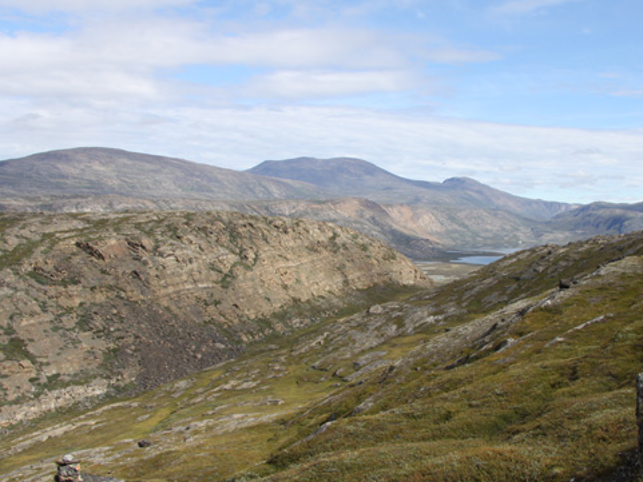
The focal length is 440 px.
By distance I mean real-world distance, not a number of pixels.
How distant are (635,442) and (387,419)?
94.7 ft

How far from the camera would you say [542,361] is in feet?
156

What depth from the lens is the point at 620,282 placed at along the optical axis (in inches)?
2997

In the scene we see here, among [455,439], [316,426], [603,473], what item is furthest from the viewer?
[316,426]

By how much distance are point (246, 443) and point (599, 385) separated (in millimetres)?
62455

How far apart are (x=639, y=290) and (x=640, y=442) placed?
66936mm

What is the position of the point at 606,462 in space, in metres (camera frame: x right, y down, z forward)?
(9.61, 7.50, 14.77)

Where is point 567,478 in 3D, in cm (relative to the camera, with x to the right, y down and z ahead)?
(830, 803, 1479)

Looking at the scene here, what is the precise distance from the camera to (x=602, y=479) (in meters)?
13.8

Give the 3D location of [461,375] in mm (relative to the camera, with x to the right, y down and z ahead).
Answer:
(16468, 15844, 51582)

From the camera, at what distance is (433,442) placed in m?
30.5

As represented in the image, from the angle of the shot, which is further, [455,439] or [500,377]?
[500,377]

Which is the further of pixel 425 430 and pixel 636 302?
pixel 636 302

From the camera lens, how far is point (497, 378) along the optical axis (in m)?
44.1

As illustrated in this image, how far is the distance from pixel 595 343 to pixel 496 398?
1897 centimetres

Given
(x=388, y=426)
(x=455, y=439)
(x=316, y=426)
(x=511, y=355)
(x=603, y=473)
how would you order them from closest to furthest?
(x=603, y=473)
(x=455, y=439)
(x=388, y=426)
(x=511, y=355)
(x=316, y=426)

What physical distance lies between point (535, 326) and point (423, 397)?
27.8 metres

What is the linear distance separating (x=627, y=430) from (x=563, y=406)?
38.4 ft

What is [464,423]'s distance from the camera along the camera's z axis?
33578 millimetres

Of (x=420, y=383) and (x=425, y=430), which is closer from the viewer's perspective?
(x=425, y=430)

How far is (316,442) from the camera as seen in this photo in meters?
44.1

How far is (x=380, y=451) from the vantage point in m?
30.3

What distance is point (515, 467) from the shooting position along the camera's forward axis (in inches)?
658
